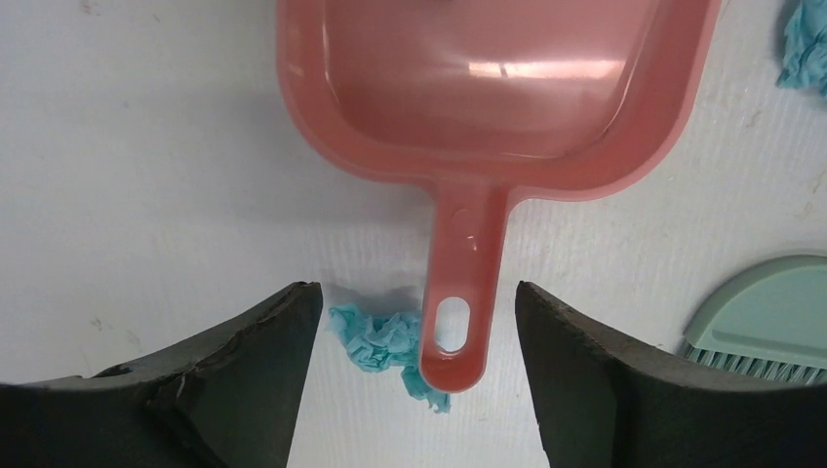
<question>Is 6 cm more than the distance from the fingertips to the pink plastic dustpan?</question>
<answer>no</answer>
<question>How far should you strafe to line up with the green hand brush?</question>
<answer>16.5 cm right</answer>
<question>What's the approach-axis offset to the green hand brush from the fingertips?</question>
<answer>2.1 cm</answer>
